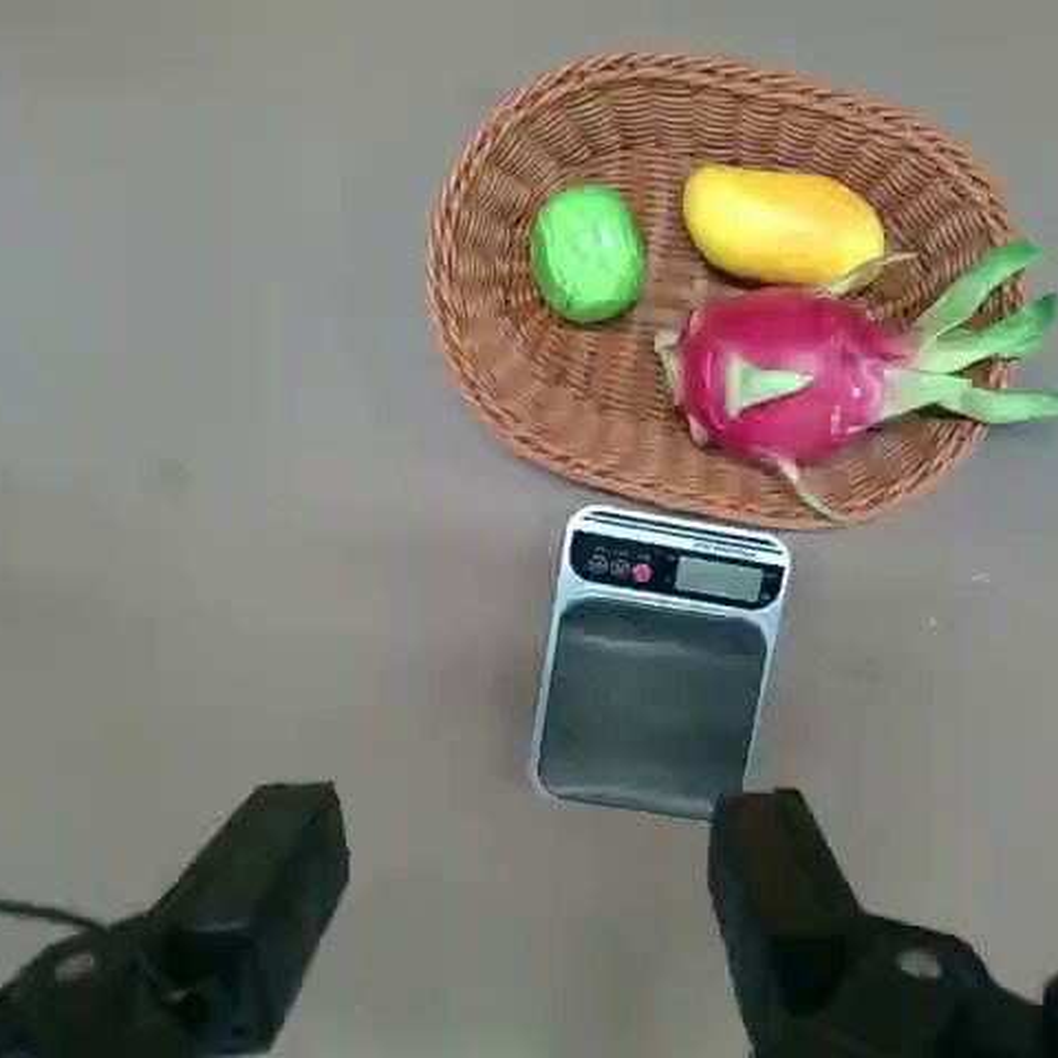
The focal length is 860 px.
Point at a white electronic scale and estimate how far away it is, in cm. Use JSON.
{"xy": [657, 664], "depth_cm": 56.5}
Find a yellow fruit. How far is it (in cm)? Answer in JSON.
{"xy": [779, 223], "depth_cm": 47.8}
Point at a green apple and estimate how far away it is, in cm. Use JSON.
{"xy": [587, 250], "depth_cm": 47.3}
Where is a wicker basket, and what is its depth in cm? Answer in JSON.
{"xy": [519, 375], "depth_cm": 54.2}
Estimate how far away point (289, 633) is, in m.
0.598
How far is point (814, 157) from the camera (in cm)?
50.2
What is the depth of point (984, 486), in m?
0.562
